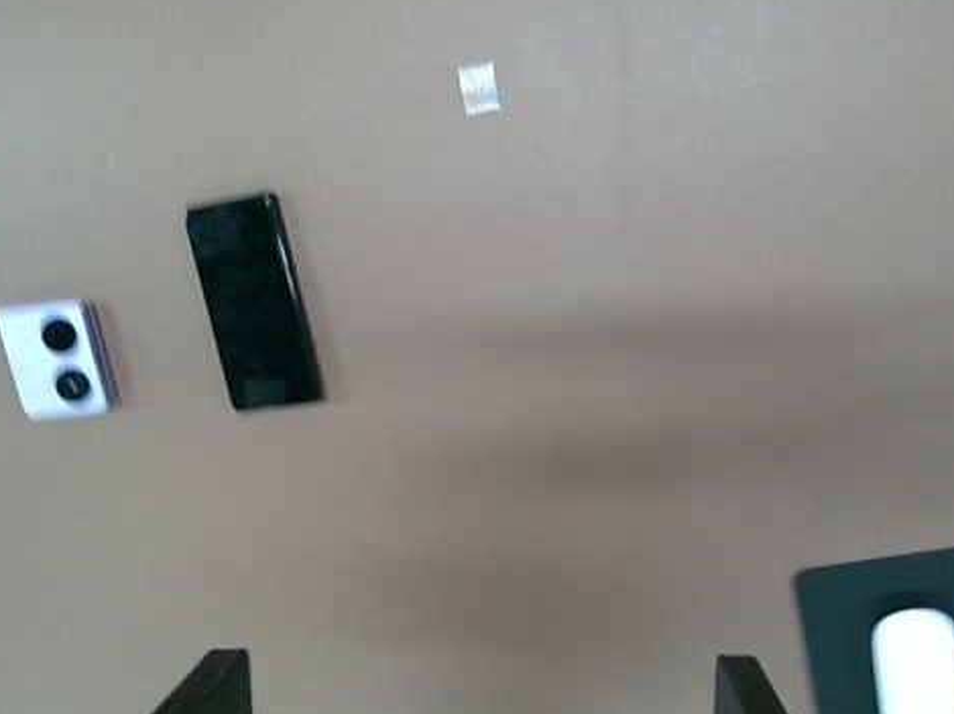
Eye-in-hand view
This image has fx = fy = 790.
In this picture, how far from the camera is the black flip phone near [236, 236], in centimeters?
about 56.9 cm
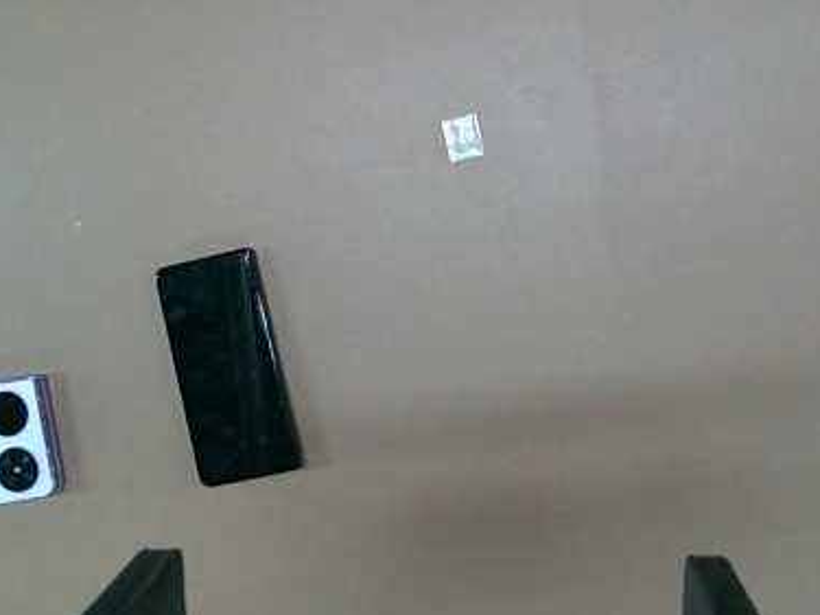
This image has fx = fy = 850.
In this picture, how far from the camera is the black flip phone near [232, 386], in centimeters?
about 58.7 cm
